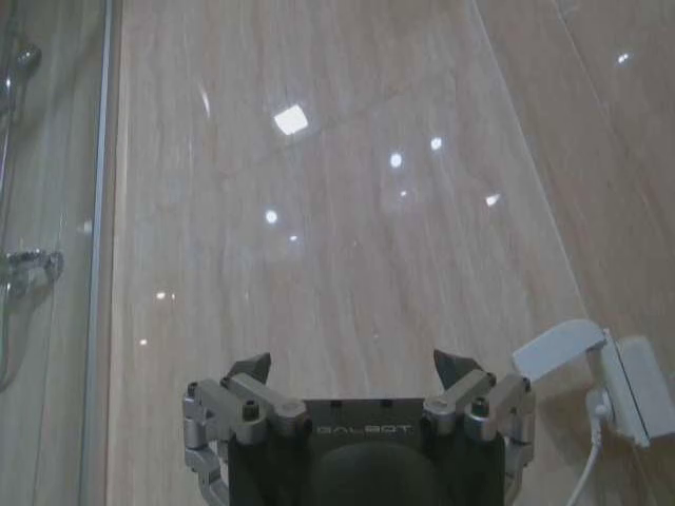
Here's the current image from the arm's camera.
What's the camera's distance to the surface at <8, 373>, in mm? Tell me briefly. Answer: The range from the camera to the surface at <8, 373> is 940mm.
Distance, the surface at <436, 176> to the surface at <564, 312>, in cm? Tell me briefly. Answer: Going straight from the surface at <436, 176> to the surface at <564, 312> covers 29cm.
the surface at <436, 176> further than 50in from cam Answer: no
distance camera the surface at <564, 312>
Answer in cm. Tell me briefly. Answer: Looking through the camera, the surface at <564, 312> is about 53cm away.
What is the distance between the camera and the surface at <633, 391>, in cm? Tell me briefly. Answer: From the viewpoint of this photo, the surface at <633, 391> is 42cm away.
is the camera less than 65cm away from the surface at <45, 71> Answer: no
